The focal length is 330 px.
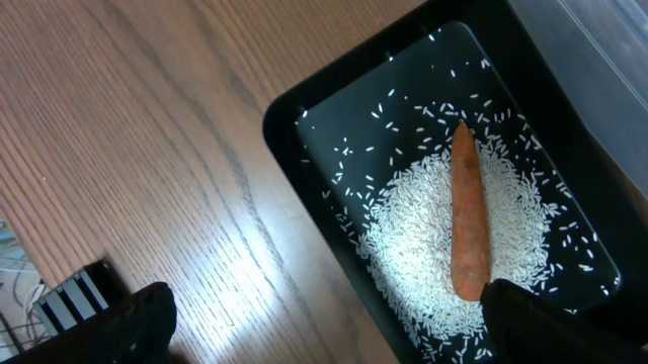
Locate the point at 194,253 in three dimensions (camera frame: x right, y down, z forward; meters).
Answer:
(-0.113, 0.061, 0.281)

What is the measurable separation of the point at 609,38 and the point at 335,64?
0.668 feet

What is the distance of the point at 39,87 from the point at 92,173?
0.090m

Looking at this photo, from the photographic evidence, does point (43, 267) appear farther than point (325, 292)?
Yes

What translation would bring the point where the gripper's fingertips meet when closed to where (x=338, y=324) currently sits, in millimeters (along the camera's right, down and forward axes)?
(11, 84, 178)

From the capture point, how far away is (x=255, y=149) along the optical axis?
10.66 inches

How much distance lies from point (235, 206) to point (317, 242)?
7.5 centimetres

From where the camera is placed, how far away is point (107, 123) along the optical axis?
28.3 centimetres

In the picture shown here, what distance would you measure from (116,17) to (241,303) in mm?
267

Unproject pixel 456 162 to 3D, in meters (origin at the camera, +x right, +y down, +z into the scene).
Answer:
(0.094, -0.015, 0.239)

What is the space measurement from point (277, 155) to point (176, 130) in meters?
0.099

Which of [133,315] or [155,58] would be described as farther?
[155,58]

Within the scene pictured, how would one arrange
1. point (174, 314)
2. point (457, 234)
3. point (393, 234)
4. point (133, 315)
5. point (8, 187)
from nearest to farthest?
point (133, 315) < point (174, 314) < point (457, 234) < point (393, 234) < point (8, 187)

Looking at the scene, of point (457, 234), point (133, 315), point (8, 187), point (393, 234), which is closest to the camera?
point (133, 315)

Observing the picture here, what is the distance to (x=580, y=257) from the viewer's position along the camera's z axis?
251 millimetres

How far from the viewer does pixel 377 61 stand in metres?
0.252

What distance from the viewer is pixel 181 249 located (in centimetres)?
28.2

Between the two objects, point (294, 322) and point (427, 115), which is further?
point (294, 322)

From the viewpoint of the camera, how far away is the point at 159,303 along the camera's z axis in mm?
90

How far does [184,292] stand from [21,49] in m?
0.259

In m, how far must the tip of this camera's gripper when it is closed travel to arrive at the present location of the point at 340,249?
0.163

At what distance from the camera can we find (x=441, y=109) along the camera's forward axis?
25.4 cm

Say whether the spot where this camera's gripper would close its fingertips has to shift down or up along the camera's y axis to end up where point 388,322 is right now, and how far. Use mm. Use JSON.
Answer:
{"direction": "down", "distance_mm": 77}

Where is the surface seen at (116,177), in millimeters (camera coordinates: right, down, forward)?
(-183, -5, 284)

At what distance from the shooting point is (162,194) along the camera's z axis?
11.07 inches

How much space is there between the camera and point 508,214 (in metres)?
0.252

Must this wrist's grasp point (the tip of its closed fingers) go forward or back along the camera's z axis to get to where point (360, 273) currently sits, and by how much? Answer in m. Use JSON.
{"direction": "forward", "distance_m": 0.167}
